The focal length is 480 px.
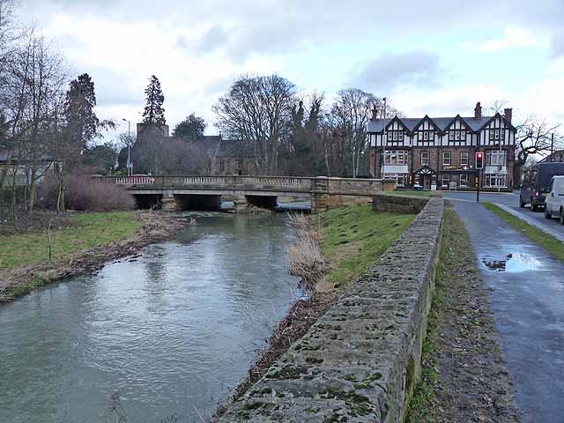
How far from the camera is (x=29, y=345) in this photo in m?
8.53

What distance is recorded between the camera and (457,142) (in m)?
63.4

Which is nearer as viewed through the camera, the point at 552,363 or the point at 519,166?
the point at 552,363

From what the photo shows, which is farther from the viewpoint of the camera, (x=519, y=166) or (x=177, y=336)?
(x=519, y=166)

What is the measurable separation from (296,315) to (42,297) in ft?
22.2

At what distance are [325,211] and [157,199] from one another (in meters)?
16.2

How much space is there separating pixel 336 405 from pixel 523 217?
20707mm

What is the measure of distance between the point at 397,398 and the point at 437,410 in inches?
35.0

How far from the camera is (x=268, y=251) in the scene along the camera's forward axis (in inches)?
746

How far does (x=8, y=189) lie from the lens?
27016mm

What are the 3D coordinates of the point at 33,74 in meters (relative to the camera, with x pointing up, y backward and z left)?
(6.48, -22.69, 11.76)

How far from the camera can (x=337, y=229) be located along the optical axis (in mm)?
23797

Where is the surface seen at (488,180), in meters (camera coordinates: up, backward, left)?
(4.05, -62.22, -26.78)

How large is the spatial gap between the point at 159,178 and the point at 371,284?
3657 centimetres

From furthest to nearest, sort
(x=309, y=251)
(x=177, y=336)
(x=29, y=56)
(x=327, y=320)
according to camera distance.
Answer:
1. (x=29, y=56)
2. (x=309, y=251)
3. (x=177, y=336)
4. (x=327, y=320)

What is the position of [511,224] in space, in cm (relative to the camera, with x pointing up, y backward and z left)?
(-46, -1741, -832)

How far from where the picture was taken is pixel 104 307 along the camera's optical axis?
10844 millimetres

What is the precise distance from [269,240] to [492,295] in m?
15.5

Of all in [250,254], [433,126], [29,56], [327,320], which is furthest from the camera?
[433,126]

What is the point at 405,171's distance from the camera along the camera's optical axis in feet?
214

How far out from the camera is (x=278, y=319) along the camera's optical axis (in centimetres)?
957

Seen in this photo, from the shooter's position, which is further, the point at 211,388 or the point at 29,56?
the point at 29,56

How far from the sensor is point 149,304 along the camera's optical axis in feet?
36.1
